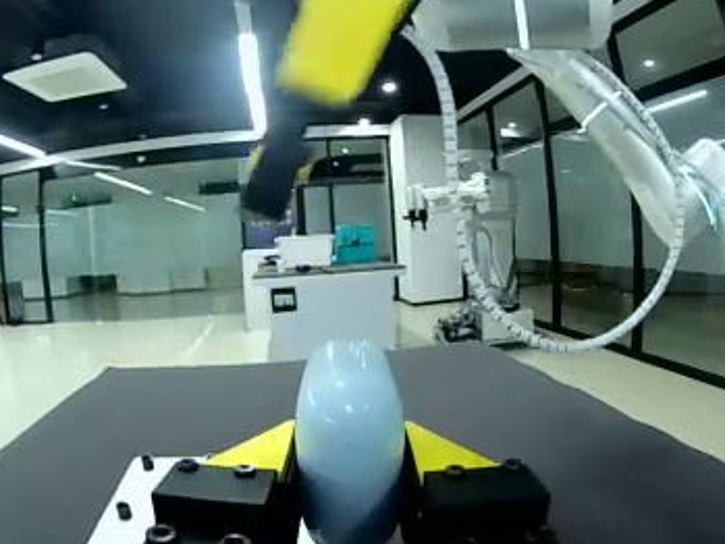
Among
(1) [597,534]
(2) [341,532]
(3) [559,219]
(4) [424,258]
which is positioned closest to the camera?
(2) [341,532]

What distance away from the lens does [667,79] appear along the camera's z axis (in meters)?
2.221

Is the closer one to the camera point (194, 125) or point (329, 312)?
point (329, 312)

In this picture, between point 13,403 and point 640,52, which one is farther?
point 640,52

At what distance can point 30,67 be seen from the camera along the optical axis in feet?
8.268

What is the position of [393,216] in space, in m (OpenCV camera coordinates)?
(0.354, -0.627, 4.958)

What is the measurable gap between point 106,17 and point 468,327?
3.555m

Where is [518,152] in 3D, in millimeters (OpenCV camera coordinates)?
(1537, -1175, 4020)

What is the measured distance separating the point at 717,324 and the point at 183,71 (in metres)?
4.773

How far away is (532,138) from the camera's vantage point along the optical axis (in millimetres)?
3784

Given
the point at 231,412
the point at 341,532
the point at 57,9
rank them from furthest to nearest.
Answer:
the point at 57,9 > the point at 231,412 > the point at 341,532

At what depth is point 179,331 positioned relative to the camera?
156.41 inches

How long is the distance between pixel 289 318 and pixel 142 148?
382.1 centimetres

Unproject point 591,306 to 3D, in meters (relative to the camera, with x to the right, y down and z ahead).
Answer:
(1.826, 0.281, 3.164)

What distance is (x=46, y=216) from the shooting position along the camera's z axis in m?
4.712

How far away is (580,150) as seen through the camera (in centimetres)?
321.0

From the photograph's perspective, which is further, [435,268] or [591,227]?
[435,268]

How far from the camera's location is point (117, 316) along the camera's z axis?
4.617m

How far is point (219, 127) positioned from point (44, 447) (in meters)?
5.399

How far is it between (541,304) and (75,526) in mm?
3978

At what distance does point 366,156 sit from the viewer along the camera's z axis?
5058mm

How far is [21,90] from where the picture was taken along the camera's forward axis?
3105mm

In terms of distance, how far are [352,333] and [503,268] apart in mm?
1502
